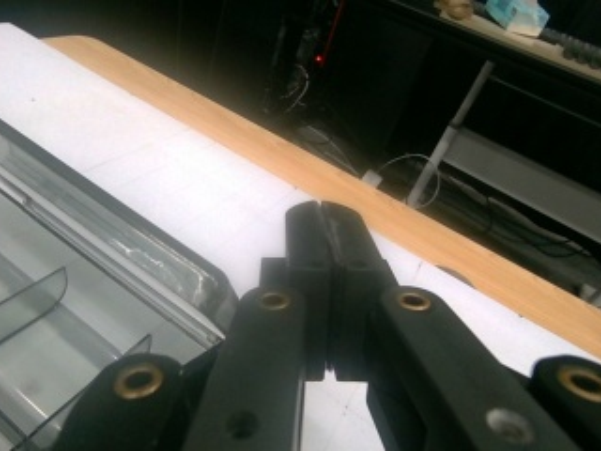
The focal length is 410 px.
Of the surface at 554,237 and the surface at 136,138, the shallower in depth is the surface at 136,138.
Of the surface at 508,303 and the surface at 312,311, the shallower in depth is the surface at 312,311.
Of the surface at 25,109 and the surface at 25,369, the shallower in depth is the surface at 25,369.
